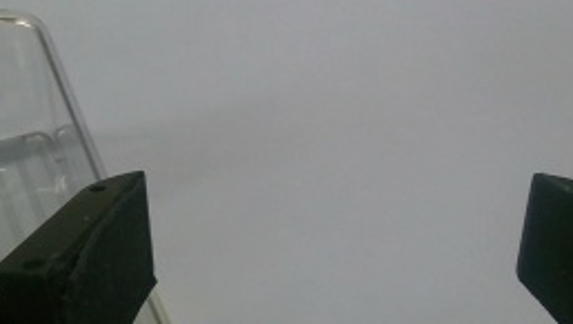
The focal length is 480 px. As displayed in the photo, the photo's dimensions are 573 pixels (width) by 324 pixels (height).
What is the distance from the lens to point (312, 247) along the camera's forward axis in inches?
9.27

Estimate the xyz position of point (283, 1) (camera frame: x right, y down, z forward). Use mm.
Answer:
(-2, -98, 300)

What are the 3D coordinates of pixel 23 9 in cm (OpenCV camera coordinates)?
(-13.2, -7.6, 24.5)

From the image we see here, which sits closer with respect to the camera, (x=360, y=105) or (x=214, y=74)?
(x=214, y=74)

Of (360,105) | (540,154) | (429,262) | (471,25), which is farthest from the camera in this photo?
(471,25)

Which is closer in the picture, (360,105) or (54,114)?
(54,114)

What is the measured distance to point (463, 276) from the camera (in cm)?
25.5

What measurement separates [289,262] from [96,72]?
5.29 inches

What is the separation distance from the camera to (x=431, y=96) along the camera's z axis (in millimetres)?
305

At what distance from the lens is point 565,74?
0.359m

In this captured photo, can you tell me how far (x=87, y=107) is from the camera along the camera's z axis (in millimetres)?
233

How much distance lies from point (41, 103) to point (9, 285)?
181 mm

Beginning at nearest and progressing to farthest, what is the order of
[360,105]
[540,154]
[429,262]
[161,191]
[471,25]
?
[161,191]
[429,262]
[360,105]
[540,154]
[471,25]

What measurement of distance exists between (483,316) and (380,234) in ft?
0.228

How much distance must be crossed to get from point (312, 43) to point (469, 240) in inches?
5.76

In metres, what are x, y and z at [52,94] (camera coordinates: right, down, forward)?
(-0.110, -0.032, 0.228)

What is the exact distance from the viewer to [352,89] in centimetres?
28.7

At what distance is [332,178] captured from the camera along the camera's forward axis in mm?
256

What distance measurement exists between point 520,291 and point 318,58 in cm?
17.5

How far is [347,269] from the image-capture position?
236 mm

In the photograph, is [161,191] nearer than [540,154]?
Yes

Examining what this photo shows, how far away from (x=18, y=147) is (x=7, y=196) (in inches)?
0.91

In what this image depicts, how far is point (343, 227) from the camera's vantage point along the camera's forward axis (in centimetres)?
24.5
